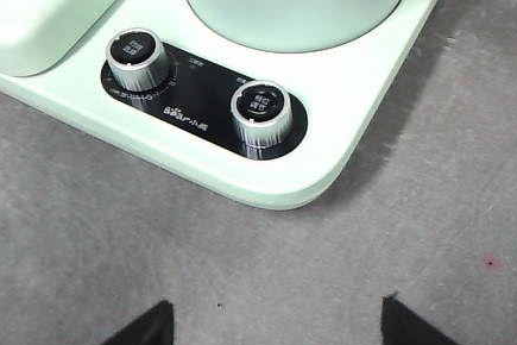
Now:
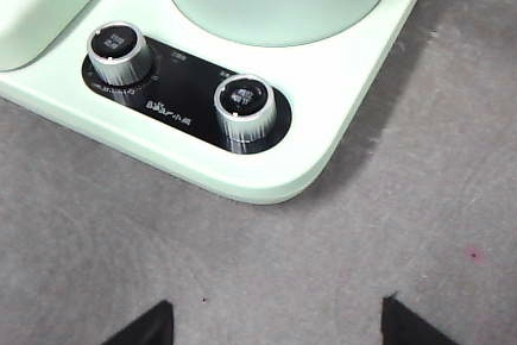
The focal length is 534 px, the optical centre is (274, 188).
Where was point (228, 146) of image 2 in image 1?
[244, 152]
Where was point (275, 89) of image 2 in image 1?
[291, 96]
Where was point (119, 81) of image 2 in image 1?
[137, 87]
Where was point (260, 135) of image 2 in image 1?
[277, 140]
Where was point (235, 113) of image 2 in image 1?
[252, 119]
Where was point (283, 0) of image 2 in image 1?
[300, 7]
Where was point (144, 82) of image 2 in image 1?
[161, 88]
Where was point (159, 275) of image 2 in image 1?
[174, 280]
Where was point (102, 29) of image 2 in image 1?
[121, 35]
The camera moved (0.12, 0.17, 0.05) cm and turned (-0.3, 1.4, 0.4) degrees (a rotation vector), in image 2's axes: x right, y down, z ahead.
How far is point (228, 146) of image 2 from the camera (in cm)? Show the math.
Match in image 1: (244, 152)
Lens distortion: small
Corrected for the turn = (244, 152) rotated by (0.3, -1.4, -0.4) degrees = (231, 149)
Disparity in x = 231 - 228 = 3 px, too small to triangulate
Depth by eye ≈ 29.7 cm
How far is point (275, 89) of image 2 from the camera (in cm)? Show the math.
Match in image 1: (291, 96)
Lens distortion: small
Corrected for the turn = (291, 96) rotated by (0.3, -1.4, -0.4) degrees = (277, 93)
Disparity in y = 93 - 89 = 4 px, too small to triangulate
Depth by eye ≈ 31.4 cm
